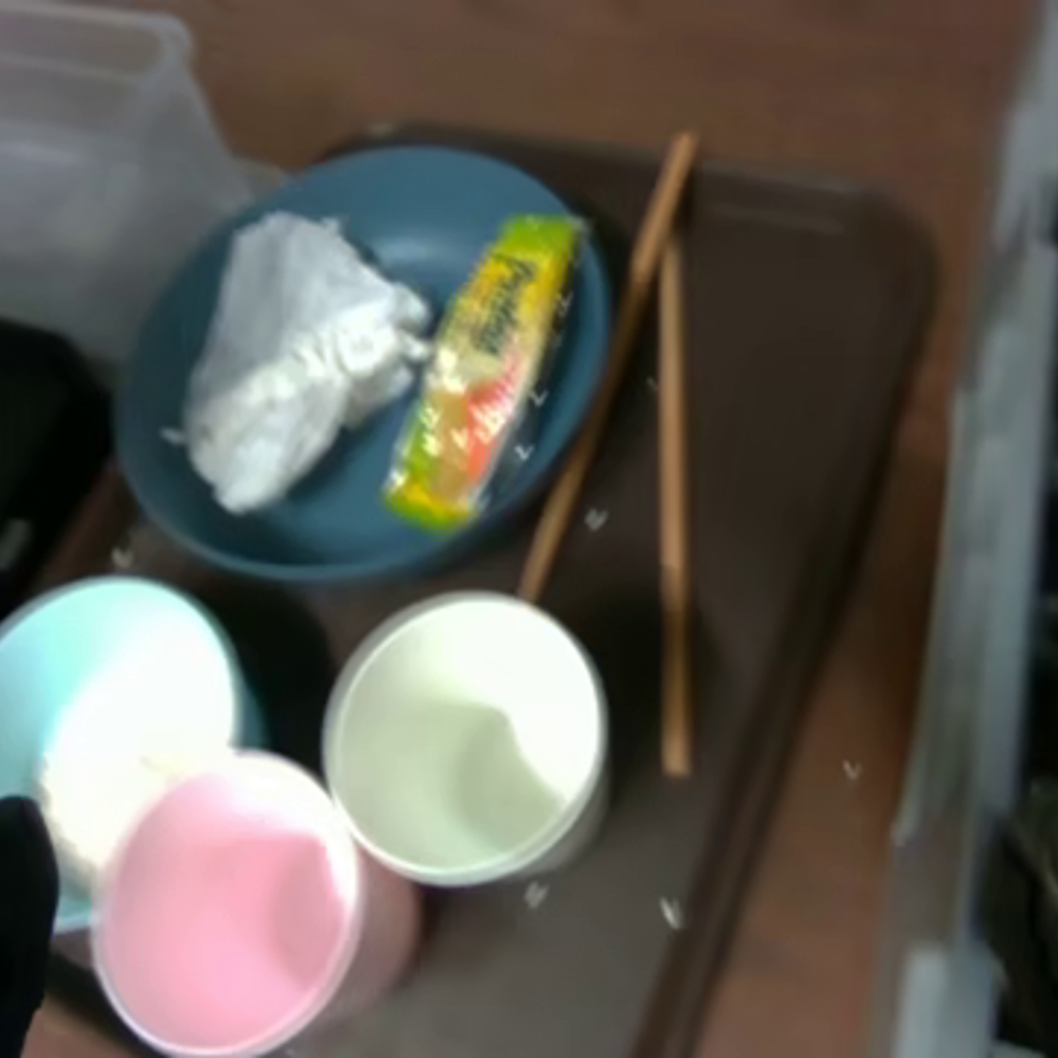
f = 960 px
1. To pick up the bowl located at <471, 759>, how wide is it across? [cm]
About 7.6 centimetres.
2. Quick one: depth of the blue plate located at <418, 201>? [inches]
16.4 inches, roughly.
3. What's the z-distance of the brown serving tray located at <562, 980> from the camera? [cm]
30.1 centimetres, roughly.
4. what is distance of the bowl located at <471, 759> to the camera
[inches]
Depth: 12.8 inches.
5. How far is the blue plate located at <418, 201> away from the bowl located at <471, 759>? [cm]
About 24.1 centimetres.
